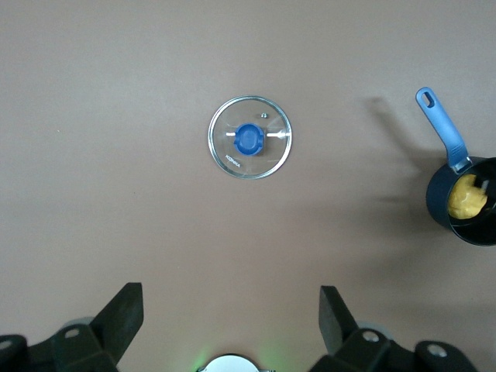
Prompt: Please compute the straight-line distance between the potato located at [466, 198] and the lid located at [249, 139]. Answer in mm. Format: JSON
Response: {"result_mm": 429}

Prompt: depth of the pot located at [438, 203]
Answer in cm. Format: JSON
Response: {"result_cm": 58.0}

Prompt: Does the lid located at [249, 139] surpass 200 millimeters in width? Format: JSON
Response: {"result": false}

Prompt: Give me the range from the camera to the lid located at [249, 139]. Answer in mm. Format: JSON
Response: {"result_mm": 565}

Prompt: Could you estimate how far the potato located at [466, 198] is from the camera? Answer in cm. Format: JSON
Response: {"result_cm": 56.8}

